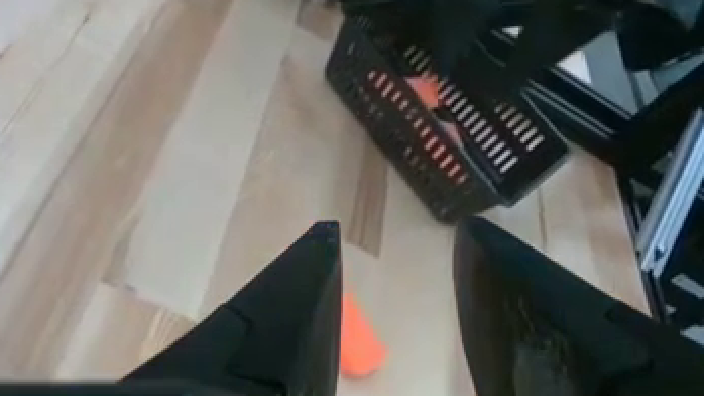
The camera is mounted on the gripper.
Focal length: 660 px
Prompt: The black slotted basket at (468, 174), relative to the gripper: left side or right side?
Response: right

Prompt: remaining fingertip advance to the black slotted basket (millimetres)? Number only.
Response: 253

